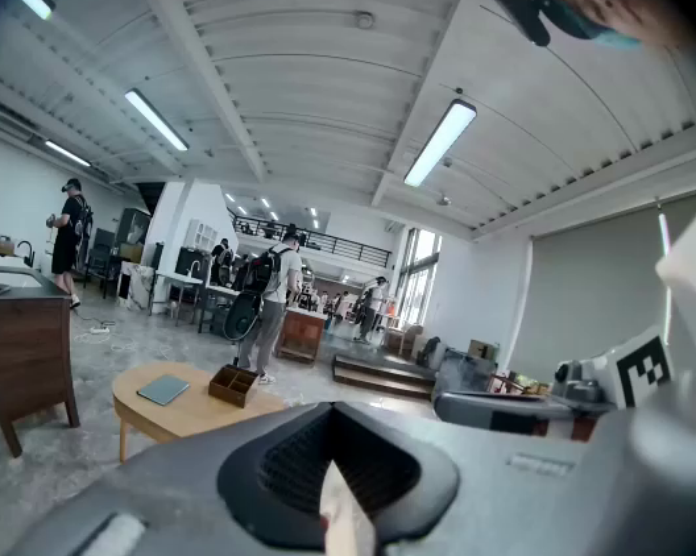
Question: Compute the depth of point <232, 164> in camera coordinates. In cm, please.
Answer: About 274.1cm

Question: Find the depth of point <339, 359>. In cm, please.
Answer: About 268.6cm

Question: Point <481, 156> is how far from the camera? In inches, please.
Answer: About 66.6in

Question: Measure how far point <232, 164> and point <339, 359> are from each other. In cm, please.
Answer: About 352.1cm

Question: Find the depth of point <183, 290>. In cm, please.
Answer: About 275.2cm

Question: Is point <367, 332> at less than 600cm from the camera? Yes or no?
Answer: Yes

